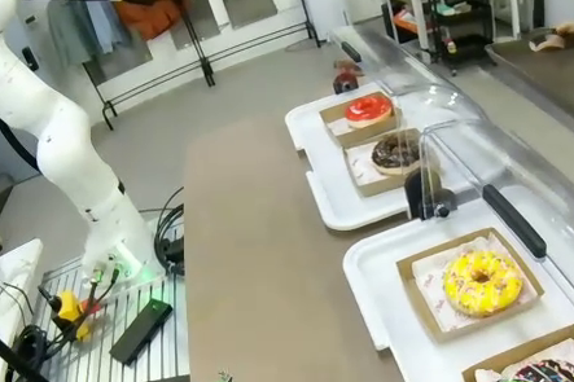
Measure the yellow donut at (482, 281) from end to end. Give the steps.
Real size ≈ 9.1 cm
Edges: (448, 299), (515, 266)
Apparent size = √((515 - 448)² + (299 - 266)²) = 75 px
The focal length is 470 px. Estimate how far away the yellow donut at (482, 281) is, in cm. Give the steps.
Depth = focal length × real size / apparent size = 470 × 9.1 / 75 = 57.0 cm
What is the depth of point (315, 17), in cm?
387.2
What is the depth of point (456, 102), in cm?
57.4
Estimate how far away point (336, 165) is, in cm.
83.8
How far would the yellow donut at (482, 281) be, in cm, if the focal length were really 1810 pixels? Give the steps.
Depth = focal length × real size / apparent size = 1810 × 9.1 / 75 = 219.6 cm
